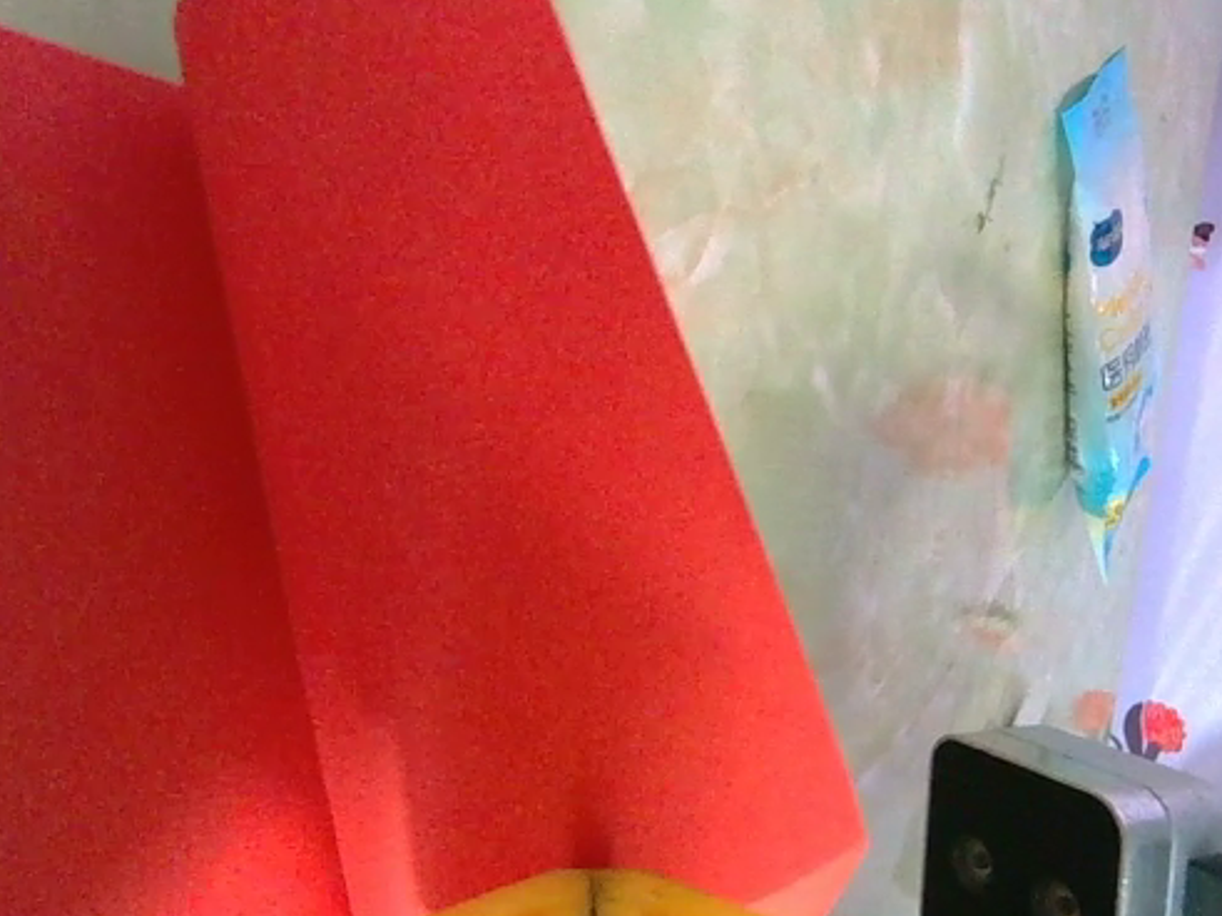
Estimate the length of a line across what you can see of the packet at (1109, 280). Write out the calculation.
Physical size ≈ 17.7 cm
Edge pixels: (1105, 63), (1114, 546)
Size in pixels = √((1114 − 1105)² + (546 − 63)²) = 483 px
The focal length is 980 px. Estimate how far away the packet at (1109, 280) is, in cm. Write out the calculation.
Distance from the camera = focal length × physical size / size in pixels = 980 × 17.7 / 483 = 35.9 cm
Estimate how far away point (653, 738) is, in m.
0.084
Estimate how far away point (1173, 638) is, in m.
0.588
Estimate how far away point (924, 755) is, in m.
0.285
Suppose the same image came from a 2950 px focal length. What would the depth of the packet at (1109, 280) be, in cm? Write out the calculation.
Distance from the camera = focal length × physical size / size in pixels = 2950 × 17.7 / 483 = 108.1 cm
